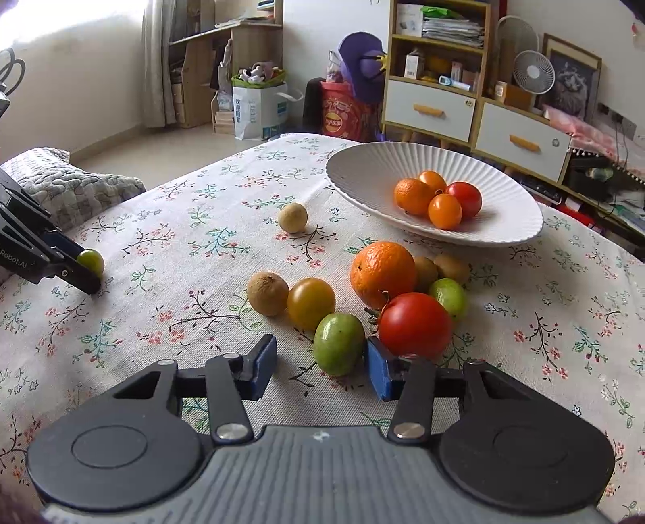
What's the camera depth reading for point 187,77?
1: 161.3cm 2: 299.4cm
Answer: 1
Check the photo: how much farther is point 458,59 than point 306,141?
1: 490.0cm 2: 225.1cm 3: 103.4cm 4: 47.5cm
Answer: 4
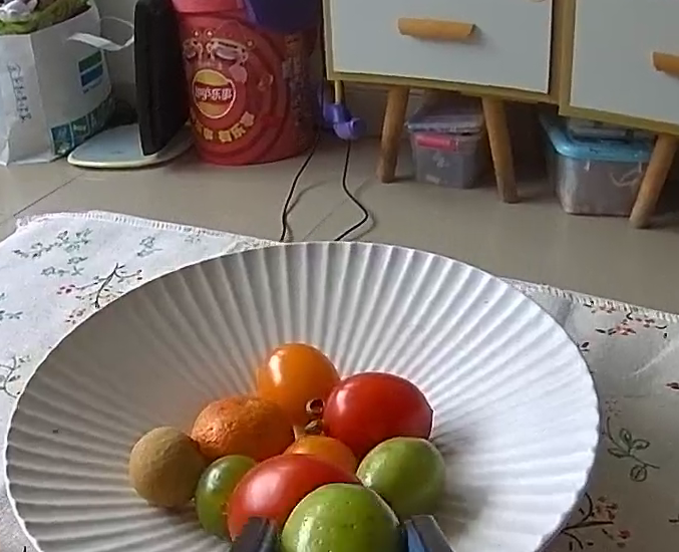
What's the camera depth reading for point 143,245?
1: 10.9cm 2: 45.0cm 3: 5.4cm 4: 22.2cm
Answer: 2
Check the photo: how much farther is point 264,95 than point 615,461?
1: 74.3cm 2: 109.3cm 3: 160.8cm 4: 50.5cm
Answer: 2
